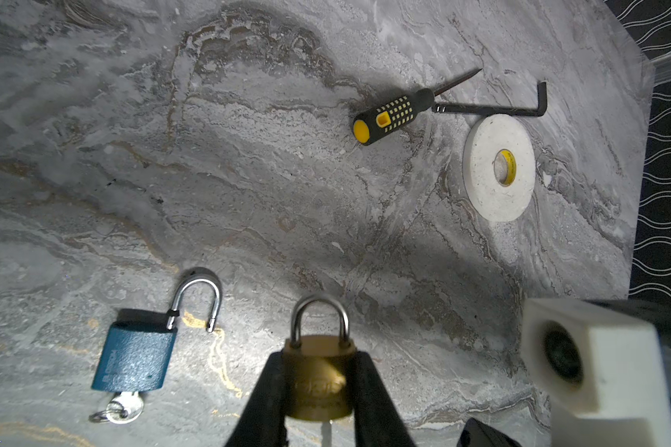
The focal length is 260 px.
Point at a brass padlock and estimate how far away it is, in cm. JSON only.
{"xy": [316, 357], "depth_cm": 8.4}
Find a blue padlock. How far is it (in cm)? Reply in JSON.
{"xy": [137, 351], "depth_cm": 16.1}
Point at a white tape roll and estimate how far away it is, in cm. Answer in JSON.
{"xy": [497, 153], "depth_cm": 30.2}
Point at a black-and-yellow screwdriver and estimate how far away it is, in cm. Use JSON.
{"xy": [383, 119], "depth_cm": 21.5}
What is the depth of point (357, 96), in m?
0.237
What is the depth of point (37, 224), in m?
0.152
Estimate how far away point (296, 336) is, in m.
0.090
